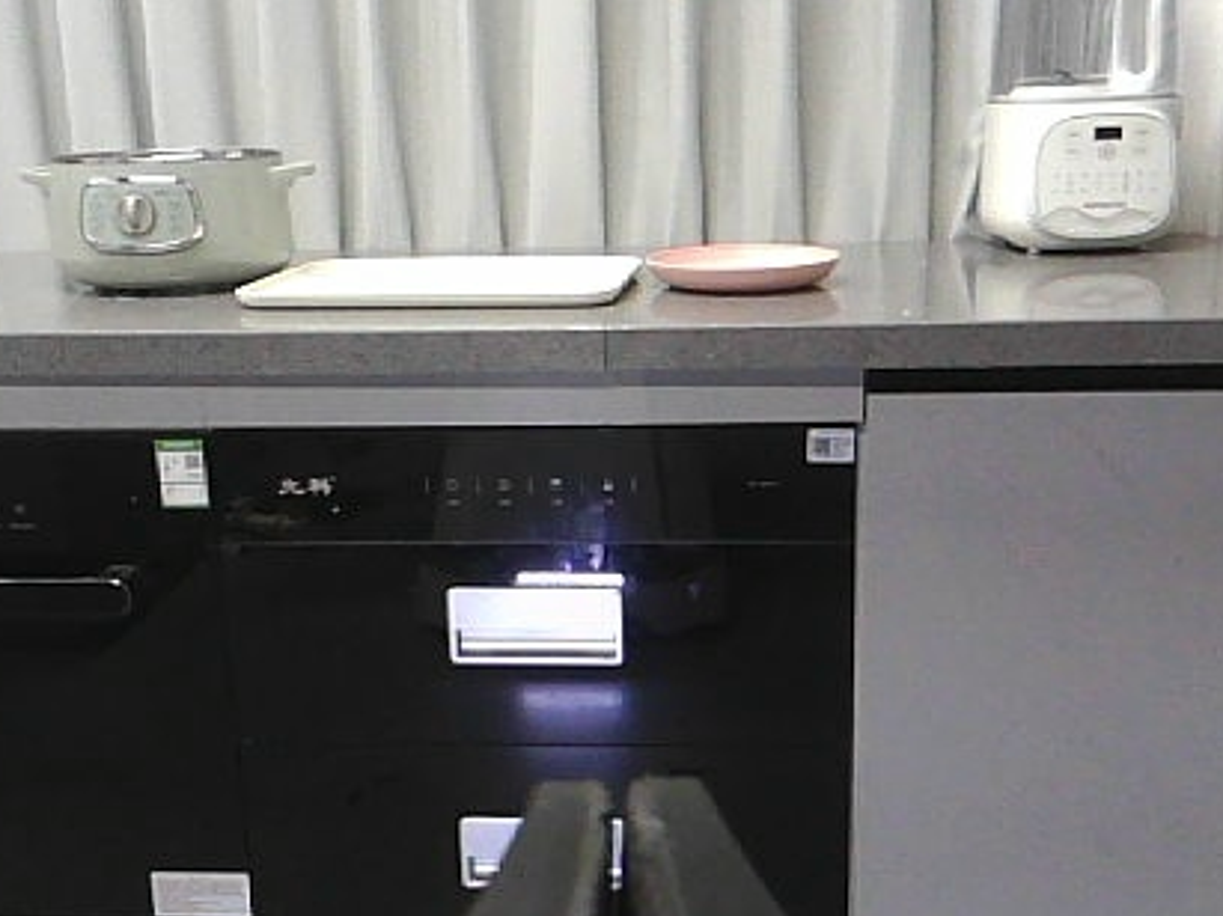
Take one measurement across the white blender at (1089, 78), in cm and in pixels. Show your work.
True size ~ 21.9 cm
Edge pixels: (992, 78), (1176, 78)
Apparent size = 1176 - 992 = 184 px
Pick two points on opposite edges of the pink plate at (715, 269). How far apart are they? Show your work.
True size ~ 18.5 cm
Edge pixels: (647, 269), (834, 269)
Apparent size = 834 - 647 = 187 px
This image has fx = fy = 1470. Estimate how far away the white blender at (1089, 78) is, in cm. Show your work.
Depth = focal length * true size / apparent size = 1470 * 21.9 / 184 = 175.0 cm
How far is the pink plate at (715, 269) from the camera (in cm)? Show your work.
Depth = focal length * true size / apparent size = 1470 * 18.5 / 187 = 145.4 cm
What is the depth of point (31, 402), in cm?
134.6
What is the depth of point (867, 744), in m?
1.390
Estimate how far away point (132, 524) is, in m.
1.378
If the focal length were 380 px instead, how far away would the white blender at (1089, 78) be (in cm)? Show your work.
Depth = focal length * true size / apparent size = 380 * 21.9 / 184 = 45.2 cm
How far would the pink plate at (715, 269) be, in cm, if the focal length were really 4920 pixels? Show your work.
Depth = focal length * true size / apparent size = 4920 * 18.5 / 187 = 486.7 cm
